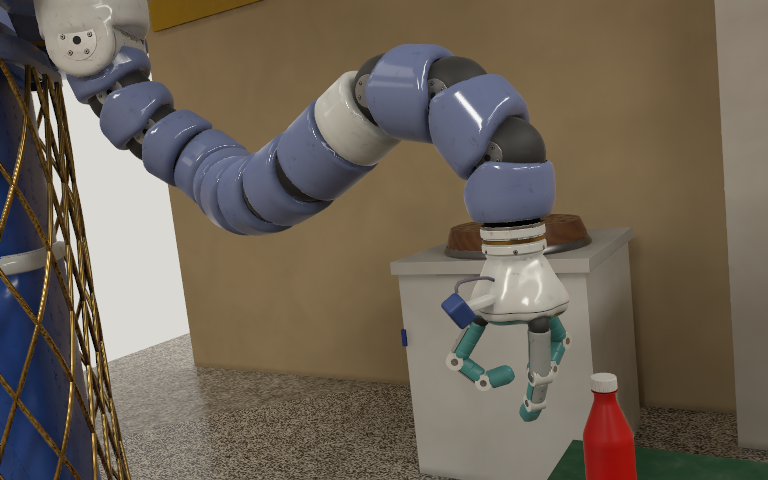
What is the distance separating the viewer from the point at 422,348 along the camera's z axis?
2.67 meters

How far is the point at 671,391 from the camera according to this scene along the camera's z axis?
3118 mm

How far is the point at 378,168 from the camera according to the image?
3.75 metres

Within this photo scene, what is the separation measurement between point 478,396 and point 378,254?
1.43 metres

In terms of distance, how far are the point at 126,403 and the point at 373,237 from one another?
188.4 centimetres

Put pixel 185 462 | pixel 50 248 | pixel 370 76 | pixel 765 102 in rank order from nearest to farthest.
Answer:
1. pixel 370 76
2. pixel 50 248
3. pixel 765 102
4. pixel 185 462

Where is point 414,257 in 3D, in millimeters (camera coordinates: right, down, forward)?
(126, 72, 2733)

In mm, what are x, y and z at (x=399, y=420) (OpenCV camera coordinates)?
(79, 918, 3359)

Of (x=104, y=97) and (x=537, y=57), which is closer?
(x=104, y=97)

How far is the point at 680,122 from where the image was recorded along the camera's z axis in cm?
292.1

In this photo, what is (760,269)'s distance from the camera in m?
2.54

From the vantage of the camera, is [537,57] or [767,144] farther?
[537,57]

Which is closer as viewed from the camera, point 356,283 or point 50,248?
point 50,248

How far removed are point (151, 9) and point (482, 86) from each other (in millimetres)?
4417

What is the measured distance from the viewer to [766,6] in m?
2.40

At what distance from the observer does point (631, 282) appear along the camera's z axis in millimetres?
3135

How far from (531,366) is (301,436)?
2887 millimetres

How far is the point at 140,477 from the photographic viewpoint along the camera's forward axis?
3.03m

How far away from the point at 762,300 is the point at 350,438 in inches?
74.67

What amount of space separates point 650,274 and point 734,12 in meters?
1.19

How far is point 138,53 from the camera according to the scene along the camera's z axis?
1.04 m

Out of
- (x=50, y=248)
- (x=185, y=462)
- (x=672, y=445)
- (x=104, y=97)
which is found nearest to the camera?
(x=104, y=97)

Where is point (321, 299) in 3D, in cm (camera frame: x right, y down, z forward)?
(-38.8, 37.0, 410.3)
